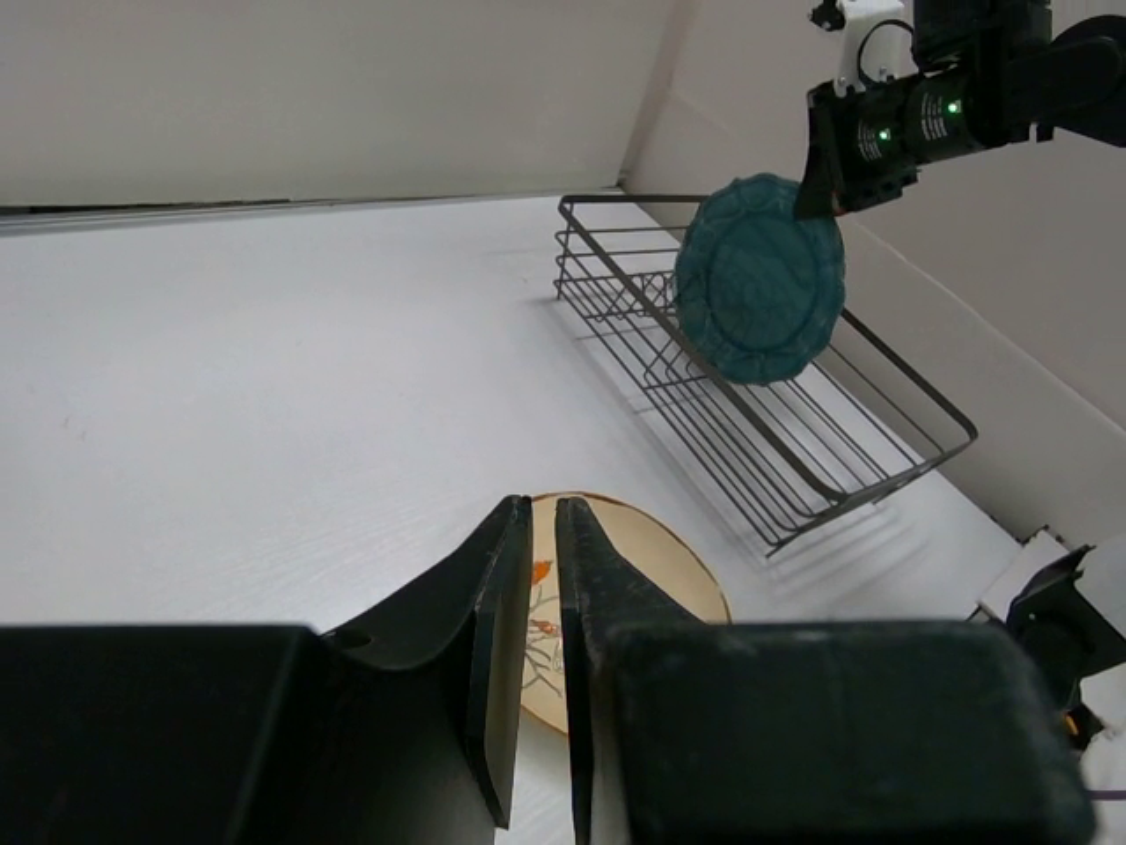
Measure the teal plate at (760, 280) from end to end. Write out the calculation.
Real size ≈ 19.8 cm
Opposite edges: (759, 175), (759, 384)
Size in the image = 384 - 175 = 209 px
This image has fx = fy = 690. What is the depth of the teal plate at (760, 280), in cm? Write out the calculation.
Distance from the camera = focal length · real size / size in the image = 690 · 19.8 / 209 = 65.4 cm
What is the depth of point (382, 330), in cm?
63.0
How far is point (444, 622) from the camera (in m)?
0.080
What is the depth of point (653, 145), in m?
1.017
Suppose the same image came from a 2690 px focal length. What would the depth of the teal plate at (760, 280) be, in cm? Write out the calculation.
Distance from the camera = focal length · real size / size in the image = 2690 · 19.8 / 209 = 254.8 cm
